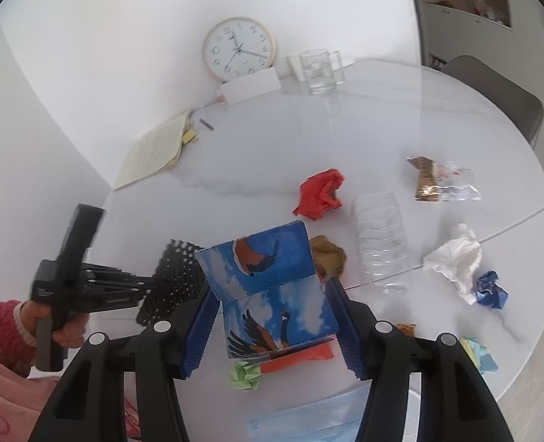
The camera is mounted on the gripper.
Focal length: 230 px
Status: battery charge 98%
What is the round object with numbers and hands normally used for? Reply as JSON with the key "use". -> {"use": "telling the time"}
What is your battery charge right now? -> My battery charge is 98%.
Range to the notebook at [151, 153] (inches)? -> 25.5
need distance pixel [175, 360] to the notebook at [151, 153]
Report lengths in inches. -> 28.7
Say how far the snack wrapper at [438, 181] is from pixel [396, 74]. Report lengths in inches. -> 21.7
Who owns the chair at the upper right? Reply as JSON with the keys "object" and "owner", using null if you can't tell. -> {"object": "chair", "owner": null}
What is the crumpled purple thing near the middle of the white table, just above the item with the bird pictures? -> The crumpled thing there is red, not purple, and it looks like a scrunched-up piece of paper or wrapper.
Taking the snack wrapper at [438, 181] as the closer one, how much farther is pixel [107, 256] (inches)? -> 8.6
